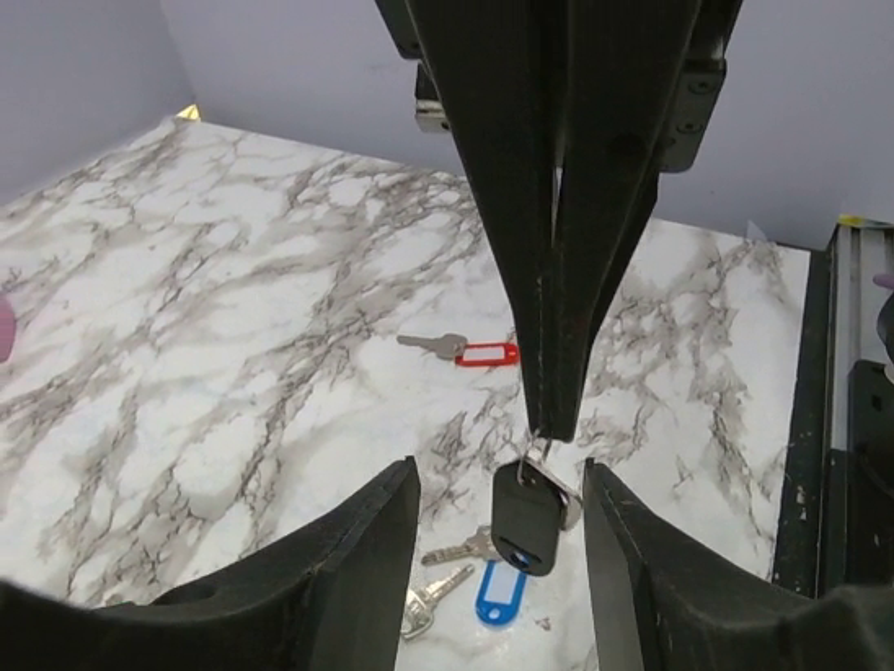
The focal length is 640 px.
Question: Reading the image from its top edge downward, does the black-tagged key at (527, 521) come before the red-tagged key at (480, 355)?
Answer: no

Question: If the black-tagged key at (527, 521) is ranked as more distant from the camera than the small blue-tagged key at (498, 599), is that ranking correct or wrong?
Answer: wrong

